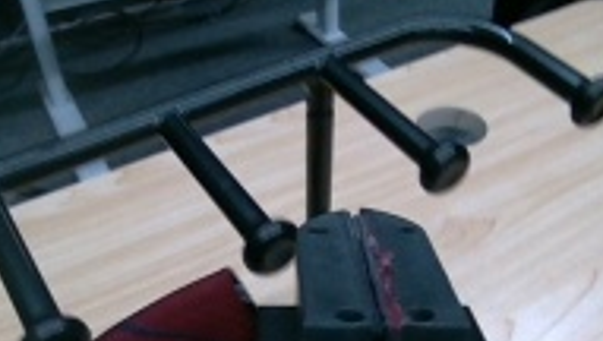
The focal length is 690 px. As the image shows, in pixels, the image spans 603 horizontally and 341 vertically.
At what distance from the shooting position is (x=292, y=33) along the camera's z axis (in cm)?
198.4

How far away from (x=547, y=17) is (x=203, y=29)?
151.4 cm

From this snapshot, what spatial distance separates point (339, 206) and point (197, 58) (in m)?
1.54

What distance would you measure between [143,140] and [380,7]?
2.01 m

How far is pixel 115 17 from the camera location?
208.3 centimetres

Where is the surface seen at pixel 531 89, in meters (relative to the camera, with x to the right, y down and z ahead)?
(0.170, -0.059, 0.518)

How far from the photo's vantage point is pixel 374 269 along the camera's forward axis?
0.09 m

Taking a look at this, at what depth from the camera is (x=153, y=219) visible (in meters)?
0.41

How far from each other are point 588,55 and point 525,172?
16.7cm

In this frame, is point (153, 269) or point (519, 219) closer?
point (153, 269)

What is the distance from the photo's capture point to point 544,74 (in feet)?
0.57

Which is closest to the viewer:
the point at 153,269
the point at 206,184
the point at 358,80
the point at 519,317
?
the point at 206,184

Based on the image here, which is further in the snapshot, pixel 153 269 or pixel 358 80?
pixel 153 269

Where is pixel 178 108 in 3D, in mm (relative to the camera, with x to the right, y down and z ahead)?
(-29, -14, 161)

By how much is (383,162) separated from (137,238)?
16.5 cm

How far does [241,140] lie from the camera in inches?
18.76

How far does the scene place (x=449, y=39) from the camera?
0.626 feet

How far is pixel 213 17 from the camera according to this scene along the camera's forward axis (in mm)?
2077

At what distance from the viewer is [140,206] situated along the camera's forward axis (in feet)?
1.39

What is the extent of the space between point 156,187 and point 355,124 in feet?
0.48

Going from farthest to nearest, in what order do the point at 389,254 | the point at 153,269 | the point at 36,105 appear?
1. the point at 36,105
2. the point at 153,269
3. the point at 389,254

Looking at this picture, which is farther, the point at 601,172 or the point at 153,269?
the point at 601,172

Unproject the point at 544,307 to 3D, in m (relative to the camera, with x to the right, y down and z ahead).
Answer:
(0.126, 0.072, 0.354)
